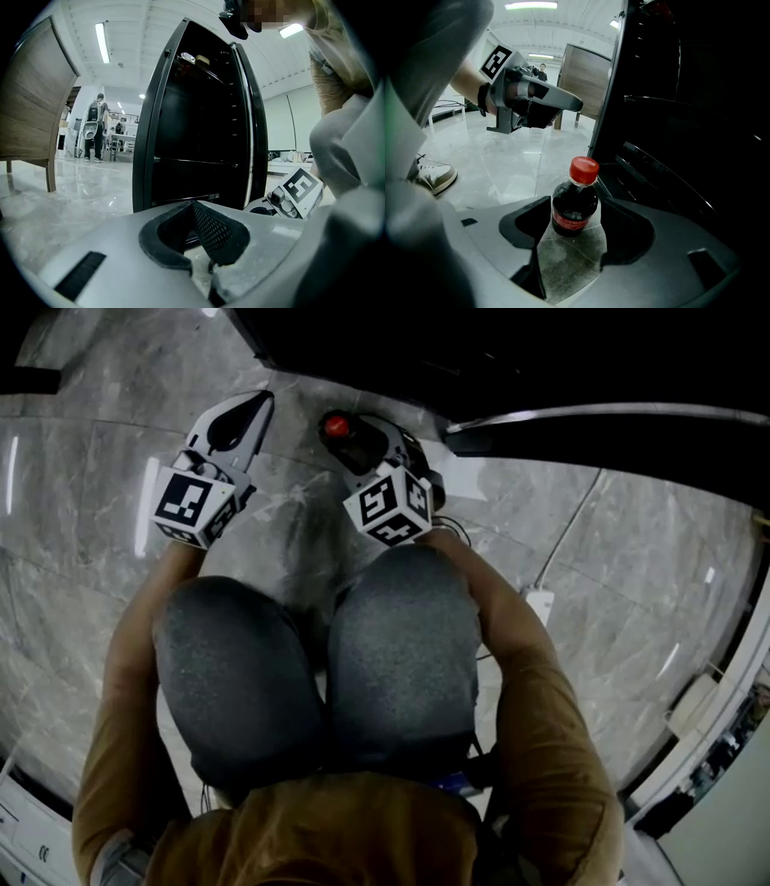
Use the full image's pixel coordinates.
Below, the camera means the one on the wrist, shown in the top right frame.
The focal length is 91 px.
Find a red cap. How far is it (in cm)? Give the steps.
Position in the image: (583, 170)
Edges: (570, 167), (597, 175)
Size in pixels = √((597 - 570)² + (175 - 167)²) = 28 px
True size ≈ 3.0 cm
Depth = focal length · true size / size in pixels = 91 · 3.0 / 28 = 9.8 cm
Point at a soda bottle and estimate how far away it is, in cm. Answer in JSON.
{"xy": [573, 212], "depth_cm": 8.8}
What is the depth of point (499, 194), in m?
0.18
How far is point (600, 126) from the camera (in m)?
0.23
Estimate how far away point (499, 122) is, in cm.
12.8
